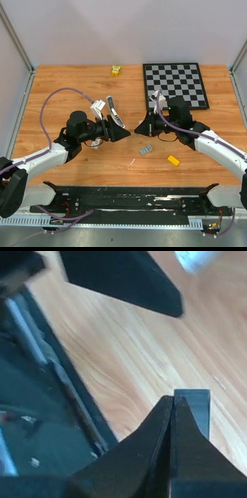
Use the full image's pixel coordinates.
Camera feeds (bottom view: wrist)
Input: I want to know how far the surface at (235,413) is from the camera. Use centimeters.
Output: 32.0
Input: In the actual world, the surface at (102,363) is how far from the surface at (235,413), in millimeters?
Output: 166
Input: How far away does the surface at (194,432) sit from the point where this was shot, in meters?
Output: 0.106
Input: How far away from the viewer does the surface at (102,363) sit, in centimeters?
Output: 44.1
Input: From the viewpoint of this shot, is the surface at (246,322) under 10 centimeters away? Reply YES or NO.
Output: NO
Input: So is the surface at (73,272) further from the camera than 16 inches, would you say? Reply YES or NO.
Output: NO
